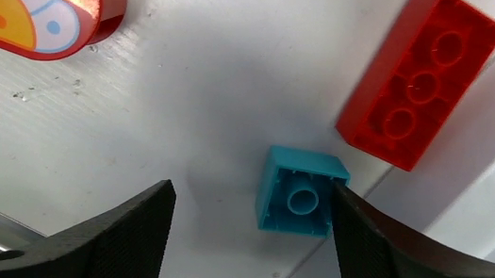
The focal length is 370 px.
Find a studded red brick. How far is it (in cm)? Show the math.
Pixel: (420, 76)
Opposite edges: (369, 153), (466, 3)
Size in pixels = sqrt((466 - 369)**2 + (153 - 3)**2) = 179 px
Actual size ~ 6.2 cm
Distance from the camera = focal length * actual size / size in pixels = 370 * 6.2 / 179 = 12.8 cm
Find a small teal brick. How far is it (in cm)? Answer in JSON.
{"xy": [299, 204], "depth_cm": 15.6}
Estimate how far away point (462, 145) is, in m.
0.145
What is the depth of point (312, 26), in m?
0.145
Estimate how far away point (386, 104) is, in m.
0.139
